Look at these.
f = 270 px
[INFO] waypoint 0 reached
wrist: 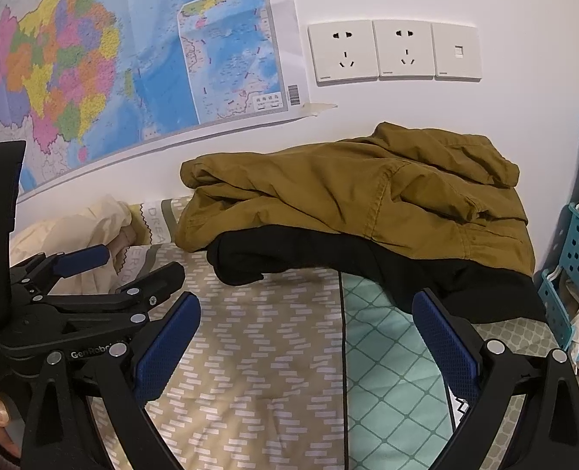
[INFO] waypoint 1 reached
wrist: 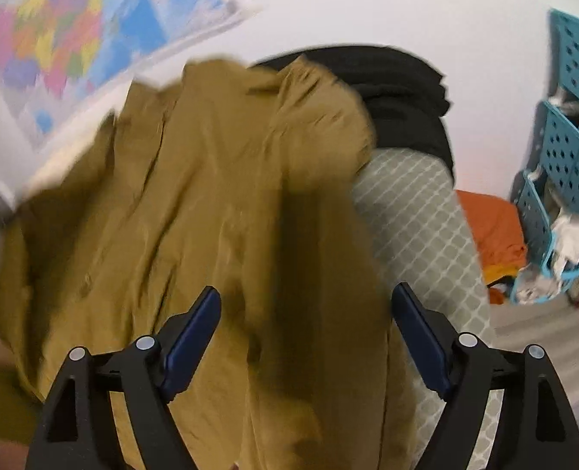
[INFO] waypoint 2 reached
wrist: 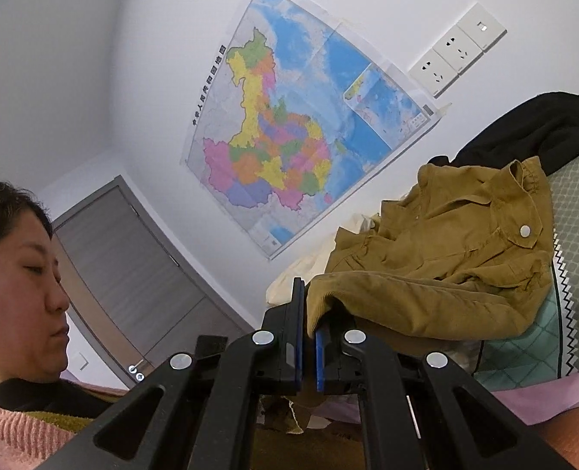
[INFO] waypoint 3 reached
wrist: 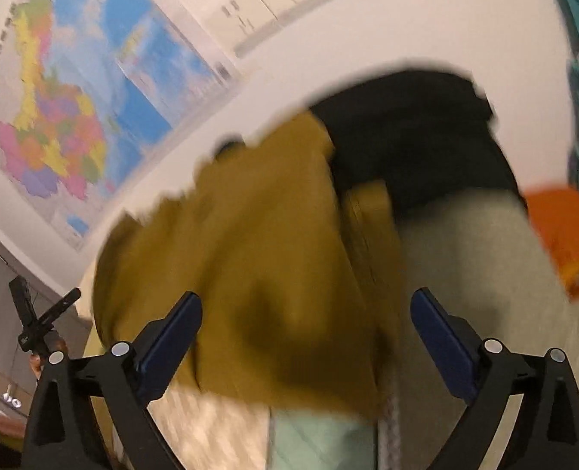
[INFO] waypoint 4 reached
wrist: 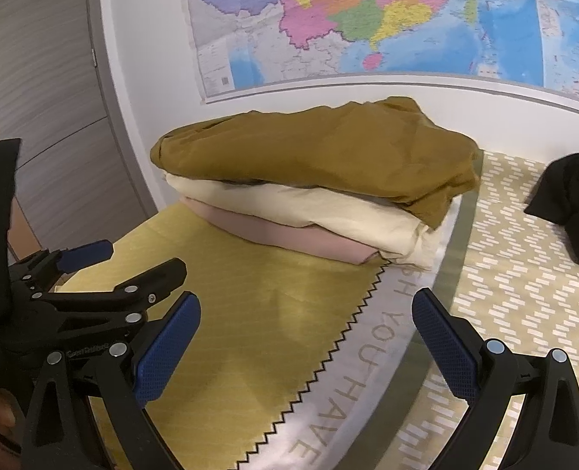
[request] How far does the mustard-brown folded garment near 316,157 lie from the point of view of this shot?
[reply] 9.2 inches
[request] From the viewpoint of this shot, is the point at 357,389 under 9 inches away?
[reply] yes
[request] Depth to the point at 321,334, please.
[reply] 8.0 inches
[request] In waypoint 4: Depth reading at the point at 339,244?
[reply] 9.8 inches
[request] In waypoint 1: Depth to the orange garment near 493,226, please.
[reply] 18.6 inches
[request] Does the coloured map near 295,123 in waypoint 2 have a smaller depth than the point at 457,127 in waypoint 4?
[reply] no
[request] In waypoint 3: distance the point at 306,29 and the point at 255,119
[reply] 7.0 inches
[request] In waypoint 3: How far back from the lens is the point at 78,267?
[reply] 35.6 inches
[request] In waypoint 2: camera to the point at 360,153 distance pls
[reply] 26.9 inches
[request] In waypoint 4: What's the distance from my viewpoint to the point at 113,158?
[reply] 42.9 inches
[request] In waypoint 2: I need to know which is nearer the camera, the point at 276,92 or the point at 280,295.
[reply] the point at 276,92
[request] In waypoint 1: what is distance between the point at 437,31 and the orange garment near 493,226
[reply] 17.0 inches
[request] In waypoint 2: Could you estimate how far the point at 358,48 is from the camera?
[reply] 19.8 inches
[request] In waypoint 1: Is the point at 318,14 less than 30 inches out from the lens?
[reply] yes
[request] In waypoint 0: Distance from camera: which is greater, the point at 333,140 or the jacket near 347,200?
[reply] the point at 333,140
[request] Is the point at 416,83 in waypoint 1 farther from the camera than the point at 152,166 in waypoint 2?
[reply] no
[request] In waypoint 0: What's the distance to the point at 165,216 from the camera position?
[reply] 16.6 inches
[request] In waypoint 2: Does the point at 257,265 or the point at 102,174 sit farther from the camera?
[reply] the point at 102,174
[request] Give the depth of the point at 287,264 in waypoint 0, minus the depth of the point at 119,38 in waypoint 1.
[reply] -2.7 inches
